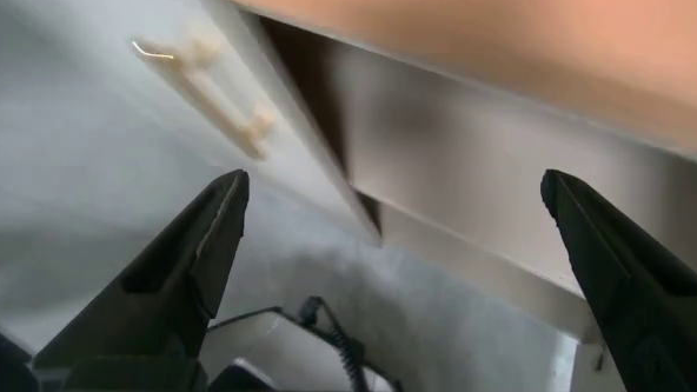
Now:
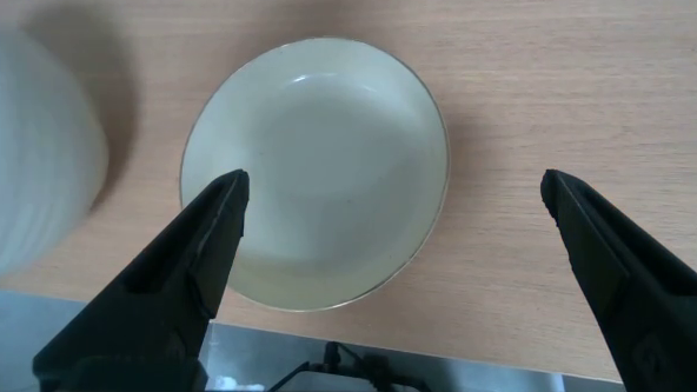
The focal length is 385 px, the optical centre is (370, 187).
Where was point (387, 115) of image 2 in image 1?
out of view
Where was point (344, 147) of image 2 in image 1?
out of view
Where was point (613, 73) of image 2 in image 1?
out of view
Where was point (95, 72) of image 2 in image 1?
out of view
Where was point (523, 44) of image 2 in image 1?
out of view
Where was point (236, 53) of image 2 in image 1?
out of view
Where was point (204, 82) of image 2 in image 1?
out of view
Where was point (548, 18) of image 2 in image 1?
out of view
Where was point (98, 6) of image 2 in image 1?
out of view
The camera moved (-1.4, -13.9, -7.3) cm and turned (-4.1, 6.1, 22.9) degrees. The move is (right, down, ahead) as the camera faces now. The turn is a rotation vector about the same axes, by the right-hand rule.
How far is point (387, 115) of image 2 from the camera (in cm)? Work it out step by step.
In image 1: out of view, so can't triangulate
Estimated depth ≈ 23.9 cm
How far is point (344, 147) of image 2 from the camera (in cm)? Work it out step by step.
In image 1: out of view, so can't triangulate
Estimated depth ≈ 23.7 cm
